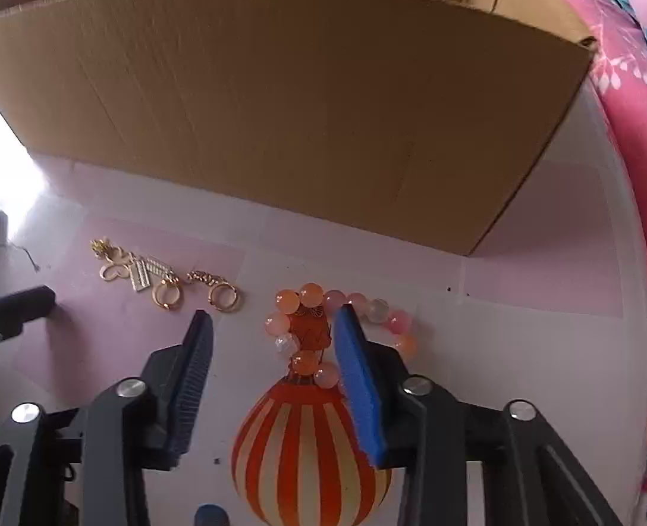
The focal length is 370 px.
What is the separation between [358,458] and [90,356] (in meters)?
0.118

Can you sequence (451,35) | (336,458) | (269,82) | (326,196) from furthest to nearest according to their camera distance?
(326,196)
(336,458)
(269,82)
(451,35)

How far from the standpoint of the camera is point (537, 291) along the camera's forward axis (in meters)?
0.152

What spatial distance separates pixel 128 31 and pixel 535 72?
4.78 inches

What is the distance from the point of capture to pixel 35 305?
126 mm

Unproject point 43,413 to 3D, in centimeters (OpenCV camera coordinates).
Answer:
(-6.0, 3.6, 5.8)

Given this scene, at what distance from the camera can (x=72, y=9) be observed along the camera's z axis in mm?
79

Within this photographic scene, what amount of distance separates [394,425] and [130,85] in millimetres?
141

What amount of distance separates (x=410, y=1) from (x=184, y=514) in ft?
0.574

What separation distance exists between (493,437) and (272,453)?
0.267ft

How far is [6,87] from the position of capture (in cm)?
12.5

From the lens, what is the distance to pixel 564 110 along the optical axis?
3.14 inches

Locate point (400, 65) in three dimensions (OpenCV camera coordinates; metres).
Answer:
(0.022, -0.050, 0.084)

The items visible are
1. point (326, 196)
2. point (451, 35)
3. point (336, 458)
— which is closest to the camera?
point (451, 35)

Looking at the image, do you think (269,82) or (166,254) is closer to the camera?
(269,82)

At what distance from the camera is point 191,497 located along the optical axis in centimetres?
11.1

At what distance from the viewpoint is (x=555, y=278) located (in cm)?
15.5

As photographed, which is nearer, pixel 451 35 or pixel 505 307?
pixel 451 35

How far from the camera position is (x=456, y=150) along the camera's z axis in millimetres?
106

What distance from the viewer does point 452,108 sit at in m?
0.092

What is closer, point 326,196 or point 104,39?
point 104,39

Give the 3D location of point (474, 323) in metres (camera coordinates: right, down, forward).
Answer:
(0.065, 0.026, 0.146)

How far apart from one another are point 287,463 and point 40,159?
0.767 feet
